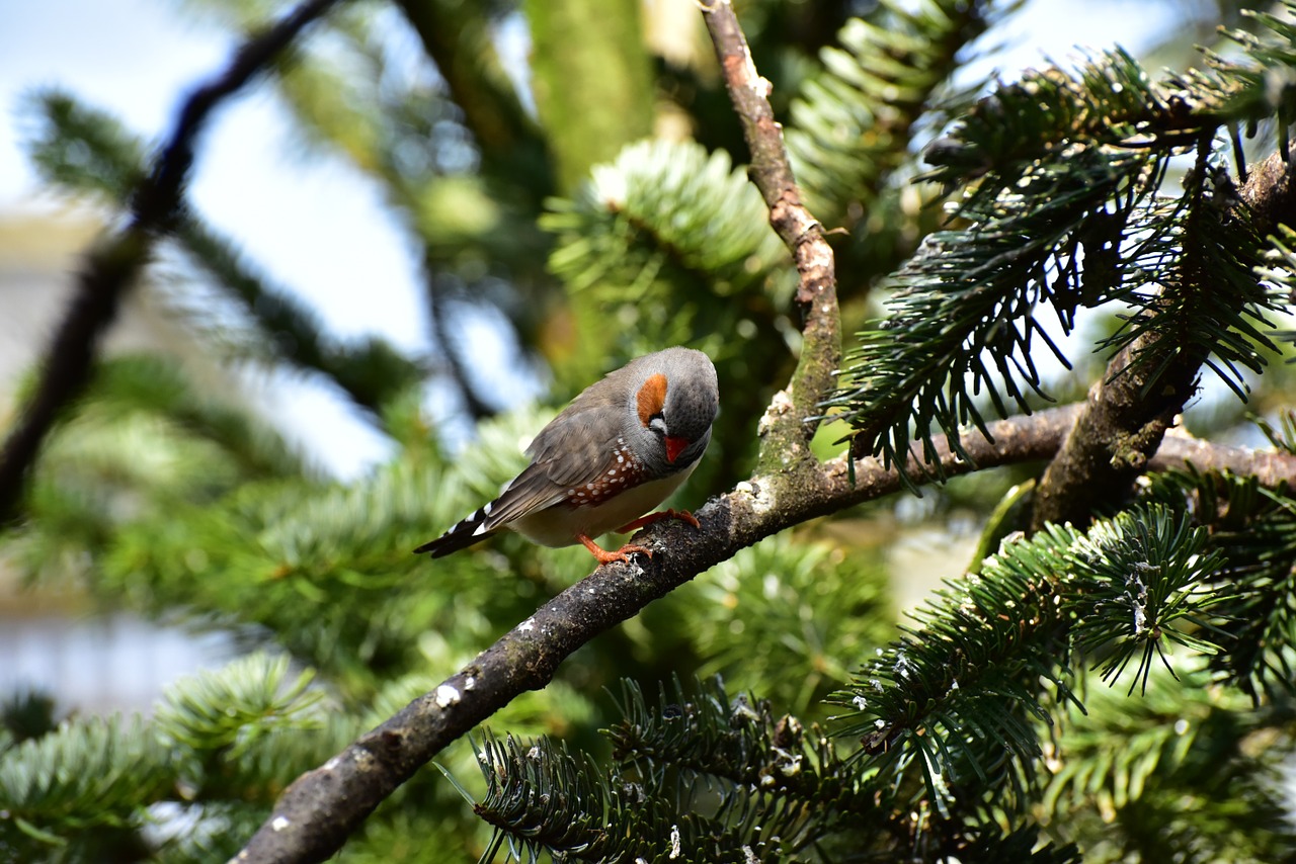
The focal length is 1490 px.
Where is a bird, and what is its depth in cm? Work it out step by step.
Position in the image: (606, 460)
Edges: (433, 555), (716, 379)
Size in the image = √((716 − 433)² + (555 − 379)²) = 333 px
Actual size ≈ 9.5 cm
Distance = focal length × actual size / size in the image = 1490 × 9.5 / 333 = 42.5 cm
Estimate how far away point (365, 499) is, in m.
0.44
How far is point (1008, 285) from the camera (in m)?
0.29
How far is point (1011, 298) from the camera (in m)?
0.29
